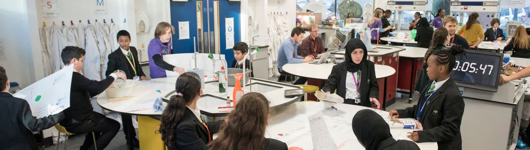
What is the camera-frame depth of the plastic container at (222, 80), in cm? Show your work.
Edges: (222, 65), (223, 92)
True span parallel to the image plane ≈ 25.2 cm
Span in pixels = sqrt((223 - 222)^2 + (92 - 65)^2) = 27 px
Focal length ≈ 380 px
Distance = focal length * true span / span in pixels = 380 * 25.2 / 27 = 354.7 cm
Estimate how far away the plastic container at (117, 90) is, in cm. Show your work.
Edges: (105, 90), (134, 87)
True span parallel to the image plane ≈ 28.4 cm
Span in pixels = sqrt((134 - 105)^2 + (90 - 87)^2) = 29 px
Distance = focal length * true span / span in pixels = 380 * 28.4 / 29 = 372.1 cm
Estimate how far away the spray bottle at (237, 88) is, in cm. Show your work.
Edges: (234, 74), (234, 107)
True span parallel to the image plane ≈ 26.2 cm
Span in pixels = 107 - 74 = 33 px
Distance = focal length * true span / span in pixels = 380 * 26.2 / 33 = 301.7 cm
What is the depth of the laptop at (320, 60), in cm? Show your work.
Edges: (313, 63), (330, 52)
True span parallel to the image plane ≈ 30.7 cm
Span in pixels = sqrt((330 - 313)^2 + (63 - 52)^2) = 20 px
Distance = focal length * true span / span in pixels = 380 * 30.7 / 20 = 583.3 cm
